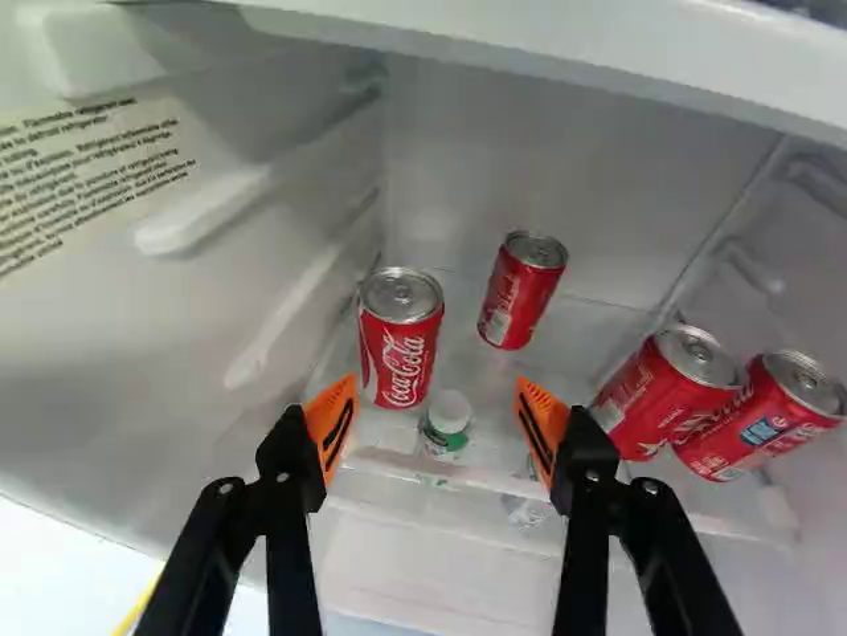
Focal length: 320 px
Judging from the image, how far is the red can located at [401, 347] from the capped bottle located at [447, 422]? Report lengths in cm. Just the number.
12.6
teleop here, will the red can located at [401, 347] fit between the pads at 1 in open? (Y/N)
N
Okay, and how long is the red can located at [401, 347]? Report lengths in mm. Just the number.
111
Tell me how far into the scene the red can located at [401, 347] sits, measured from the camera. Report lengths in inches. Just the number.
8.0
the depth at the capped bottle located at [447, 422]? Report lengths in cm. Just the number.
29.8
